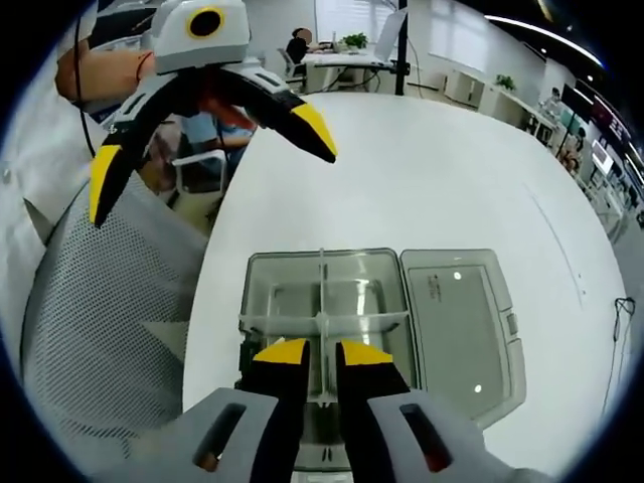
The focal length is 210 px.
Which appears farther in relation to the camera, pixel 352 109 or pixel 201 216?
pixel 201 216

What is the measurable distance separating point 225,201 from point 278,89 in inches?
7.22

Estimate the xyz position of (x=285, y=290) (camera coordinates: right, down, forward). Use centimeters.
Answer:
(-3.5, 4.0, 19.1)

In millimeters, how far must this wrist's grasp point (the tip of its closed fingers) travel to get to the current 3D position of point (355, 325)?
28

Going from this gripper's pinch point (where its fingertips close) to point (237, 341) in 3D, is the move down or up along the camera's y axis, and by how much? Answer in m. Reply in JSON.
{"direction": "down", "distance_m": 0.023}

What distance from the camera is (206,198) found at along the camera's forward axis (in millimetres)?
1362

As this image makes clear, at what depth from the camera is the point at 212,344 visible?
16.3cm

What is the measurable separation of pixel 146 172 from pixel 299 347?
110.4cm

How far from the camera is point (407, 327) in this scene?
0.13 m

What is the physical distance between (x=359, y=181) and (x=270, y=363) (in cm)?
24.9

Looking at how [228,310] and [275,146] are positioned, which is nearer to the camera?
[228,310]

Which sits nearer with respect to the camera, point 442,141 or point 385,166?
point 385,166

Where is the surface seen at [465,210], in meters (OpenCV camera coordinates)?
(0.194, -0.049, 0.241)

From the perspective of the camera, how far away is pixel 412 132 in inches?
14.57

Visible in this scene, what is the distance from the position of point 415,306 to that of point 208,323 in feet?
0.61

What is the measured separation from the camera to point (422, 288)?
0.515 feet

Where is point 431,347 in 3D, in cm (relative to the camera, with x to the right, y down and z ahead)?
(8.1, 7.6, 13.1)

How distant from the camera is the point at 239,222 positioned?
0.24m

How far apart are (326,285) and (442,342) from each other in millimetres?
113

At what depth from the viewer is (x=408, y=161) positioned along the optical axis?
303mm

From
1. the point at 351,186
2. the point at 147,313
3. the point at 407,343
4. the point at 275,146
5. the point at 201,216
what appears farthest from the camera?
the point at 201,216

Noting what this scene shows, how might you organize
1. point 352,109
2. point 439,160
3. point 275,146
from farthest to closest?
1. point 352,109
2. point 275,146
3. point 439,160

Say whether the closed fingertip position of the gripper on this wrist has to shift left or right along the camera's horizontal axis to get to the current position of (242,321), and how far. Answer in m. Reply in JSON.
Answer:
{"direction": "left", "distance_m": 0.058}

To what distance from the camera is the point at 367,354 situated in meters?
0.10

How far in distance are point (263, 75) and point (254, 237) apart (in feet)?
0.55

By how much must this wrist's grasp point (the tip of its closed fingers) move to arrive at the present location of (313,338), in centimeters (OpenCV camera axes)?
(-1.2, 1.4, 3.9)

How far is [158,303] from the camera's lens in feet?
0.54
